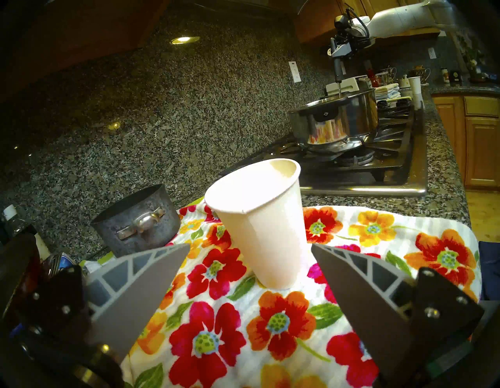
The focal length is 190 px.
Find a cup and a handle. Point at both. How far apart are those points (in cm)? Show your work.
Cup: at (266, 181), depth ~ 18.8 cm
Handle: at (146, 220), depth ~ 30.3 cm
Difference across the image ~ 19.6 cm
Depth difference = 30.3 - 18.8 = 11.5 cm
Distance = sqrt(difference across the image**2 + depth difference**2) = sqrt(19.6**2 + 11.5**2) = 22.7 cm
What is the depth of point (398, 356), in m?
0.04
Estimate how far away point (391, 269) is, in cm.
6.6
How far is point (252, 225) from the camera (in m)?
0.13
